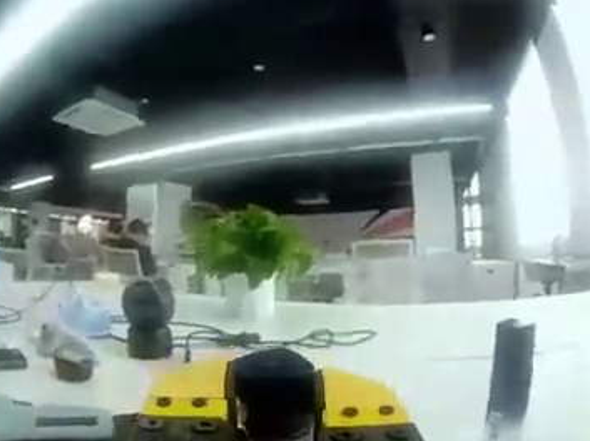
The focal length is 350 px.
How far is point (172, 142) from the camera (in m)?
4.385
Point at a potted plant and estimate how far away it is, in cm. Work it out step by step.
Pixel: (248, 246)
Opposite edges: (221, 278), (292, 225)
Size in pixels = √((292 − 221)² + (278 − 225)²) = 89 px
Physical size ≈ 23.1 cm
Depth = focal length × physical size / size in pixels = 350 × 23.1 / 89 = 90.8 cm
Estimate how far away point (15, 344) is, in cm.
43.3
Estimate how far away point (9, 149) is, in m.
4.033
